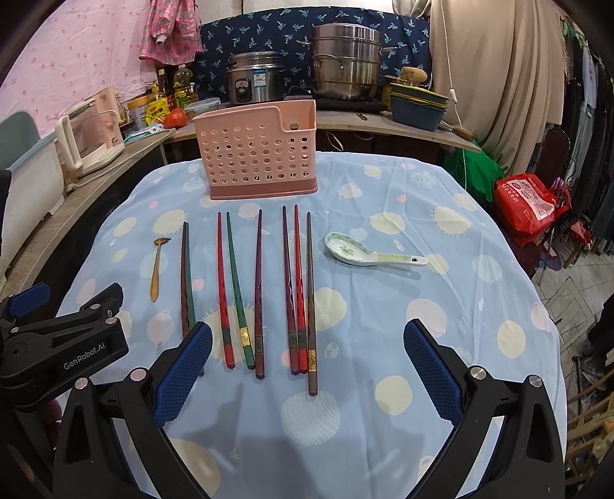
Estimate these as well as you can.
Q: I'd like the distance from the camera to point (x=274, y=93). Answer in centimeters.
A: About 82.5 centimeters
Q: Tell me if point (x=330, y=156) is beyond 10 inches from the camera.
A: Yep
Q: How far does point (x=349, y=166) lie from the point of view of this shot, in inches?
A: About 16.6 inches
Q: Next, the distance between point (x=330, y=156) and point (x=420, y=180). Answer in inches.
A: About 7.9 inches
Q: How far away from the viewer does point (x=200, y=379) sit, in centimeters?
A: About 17.5 centimeters
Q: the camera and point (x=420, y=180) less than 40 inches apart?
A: Yep
